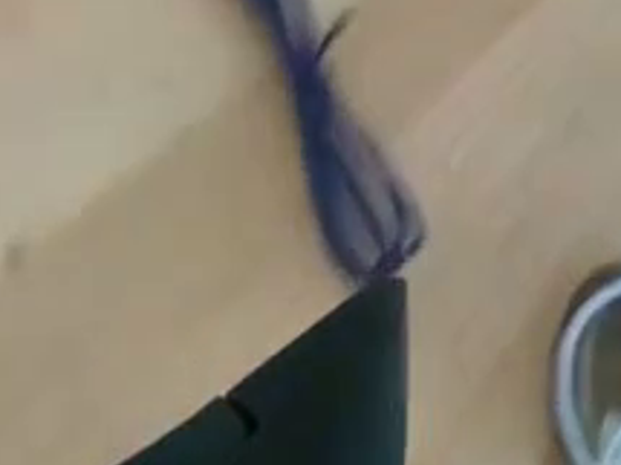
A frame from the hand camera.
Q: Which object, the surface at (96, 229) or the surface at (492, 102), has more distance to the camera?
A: surface at (492, 102)
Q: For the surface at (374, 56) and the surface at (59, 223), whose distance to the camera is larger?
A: surface at (374, 56)
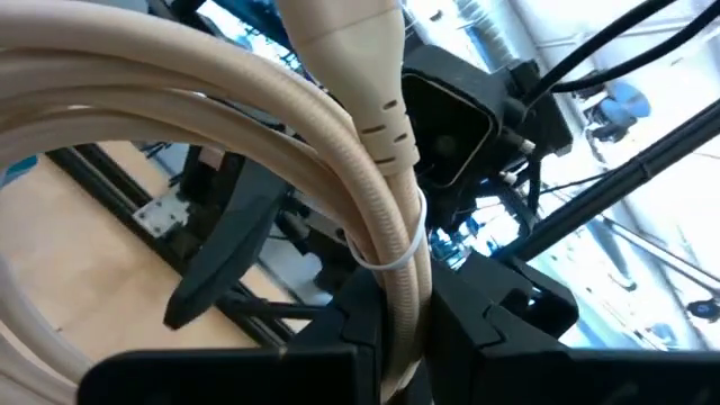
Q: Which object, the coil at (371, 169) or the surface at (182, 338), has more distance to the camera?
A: surface at (182, 338)
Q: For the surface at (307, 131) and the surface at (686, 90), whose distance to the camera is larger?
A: surface at (686, 90)
